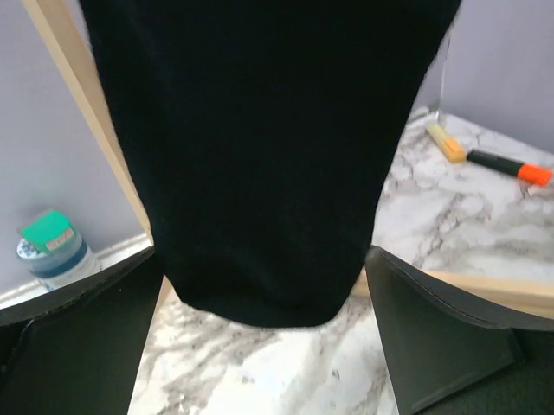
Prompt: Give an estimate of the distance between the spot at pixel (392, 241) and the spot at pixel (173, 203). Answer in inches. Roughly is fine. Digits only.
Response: 14

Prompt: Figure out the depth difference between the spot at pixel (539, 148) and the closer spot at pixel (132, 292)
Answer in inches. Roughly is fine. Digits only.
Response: 16

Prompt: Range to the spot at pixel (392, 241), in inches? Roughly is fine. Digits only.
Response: 16

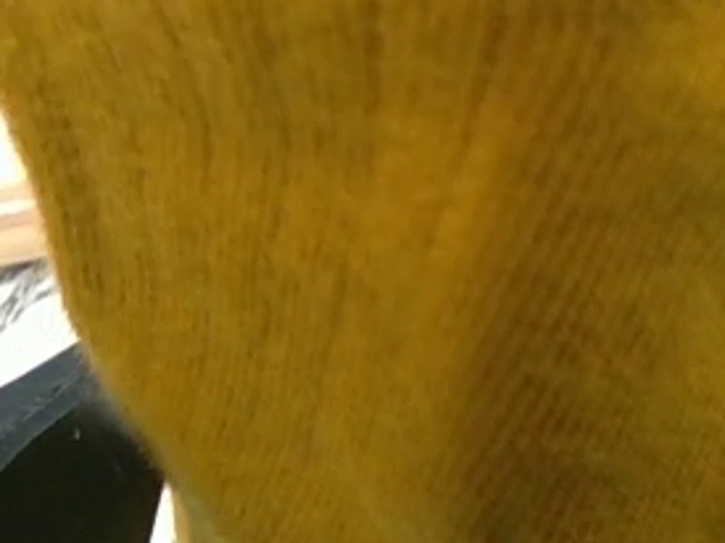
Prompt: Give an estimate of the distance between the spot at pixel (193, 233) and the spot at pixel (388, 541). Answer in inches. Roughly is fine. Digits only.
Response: 1

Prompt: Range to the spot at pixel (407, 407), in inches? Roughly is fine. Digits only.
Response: 3

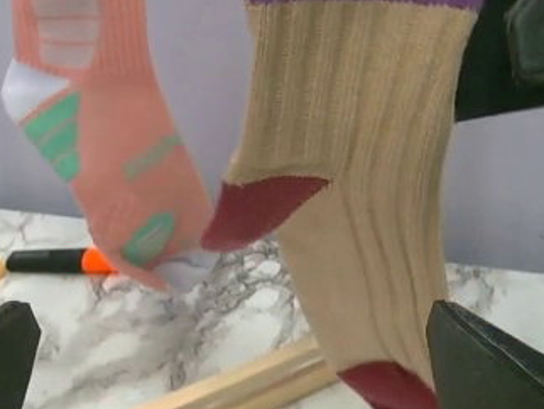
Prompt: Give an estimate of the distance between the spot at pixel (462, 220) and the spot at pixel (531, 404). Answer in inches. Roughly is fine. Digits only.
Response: 21

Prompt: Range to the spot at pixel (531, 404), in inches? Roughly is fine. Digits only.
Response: 4

